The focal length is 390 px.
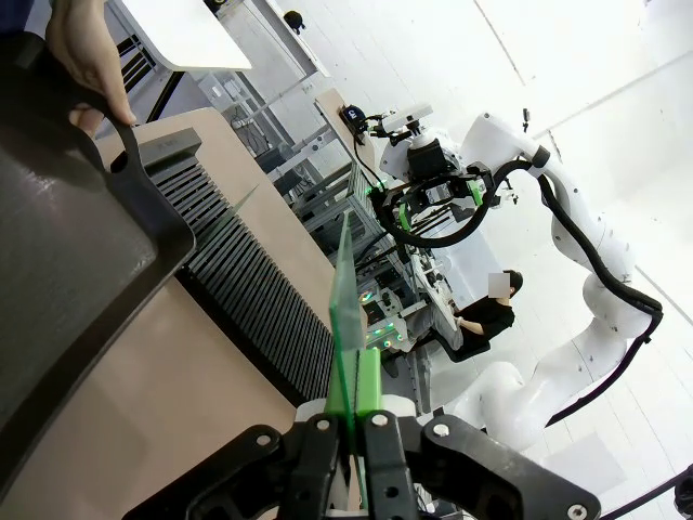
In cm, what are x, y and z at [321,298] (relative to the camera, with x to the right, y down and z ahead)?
(-4.9, 6.3, 74.8)

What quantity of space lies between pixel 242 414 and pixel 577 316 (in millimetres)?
3983

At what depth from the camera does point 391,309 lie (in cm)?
274.3

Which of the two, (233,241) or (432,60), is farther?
(432,60)

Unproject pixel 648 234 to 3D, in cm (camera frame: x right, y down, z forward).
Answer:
(303.4, -31.4, 312.6)

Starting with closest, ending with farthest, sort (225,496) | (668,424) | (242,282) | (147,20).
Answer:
(225,496) < (242,282) < (147,20) < (668,424)

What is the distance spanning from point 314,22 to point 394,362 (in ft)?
10.828

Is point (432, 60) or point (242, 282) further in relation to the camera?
point (432, 60)

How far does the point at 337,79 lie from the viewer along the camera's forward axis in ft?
11.579

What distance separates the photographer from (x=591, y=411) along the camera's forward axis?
2493mm

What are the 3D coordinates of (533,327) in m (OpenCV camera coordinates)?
(1.944, 0.646, 3.751)

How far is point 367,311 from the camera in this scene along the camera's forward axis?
2756 mm

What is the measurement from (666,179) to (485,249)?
121.50 inches

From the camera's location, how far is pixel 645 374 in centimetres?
232.8

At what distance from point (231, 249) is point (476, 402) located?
24.26 inches

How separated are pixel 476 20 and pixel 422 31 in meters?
0.558

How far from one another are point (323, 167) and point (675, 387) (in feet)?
11.534

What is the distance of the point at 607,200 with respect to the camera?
379.3cm

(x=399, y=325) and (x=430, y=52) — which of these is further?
(x=430, y=52)

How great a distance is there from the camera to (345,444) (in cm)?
10.6

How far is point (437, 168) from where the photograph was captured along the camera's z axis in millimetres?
547

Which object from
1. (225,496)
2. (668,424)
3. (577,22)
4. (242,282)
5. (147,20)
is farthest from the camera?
(577,22)

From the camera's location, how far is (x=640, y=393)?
2.265 meters
